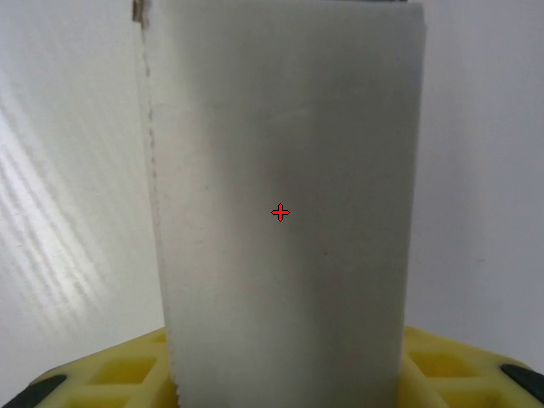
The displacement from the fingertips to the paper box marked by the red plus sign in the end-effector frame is 0.0 centimetres right, 4.9 centimetres up and 2.2 centimetres back.
